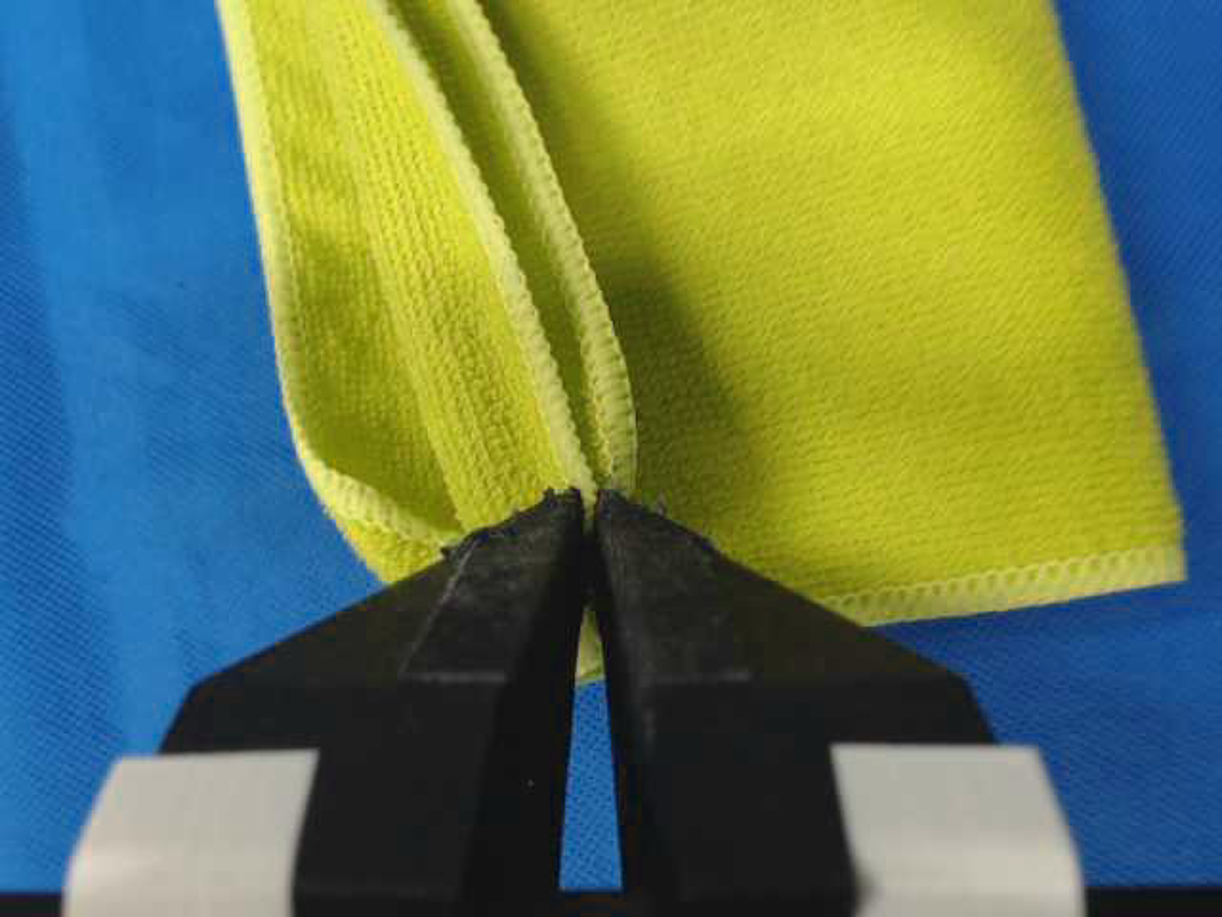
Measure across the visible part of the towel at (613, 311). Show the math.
Actual size ~ 13.3 cm
Opposite edges: (272, 311), (1127, 311)
Size in pixels = 1127 - 272 = 855 px
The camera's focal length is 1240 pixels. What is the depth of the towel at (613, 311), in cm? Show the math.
Distance from the camera = focal length * actual size / size in pixels = 1240 * 13.3 / 855 = 19.3 cm
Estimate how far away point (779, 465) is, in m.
0.190
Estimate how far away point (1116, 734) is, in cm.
19.7
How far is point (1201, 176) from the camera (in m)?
0.210
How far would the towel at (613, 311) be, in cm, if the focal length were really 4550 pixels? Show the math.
Distance from the camera = focal length * actual size / size in pixels = 4550 * 13.3 / 855 = 70.8 cm
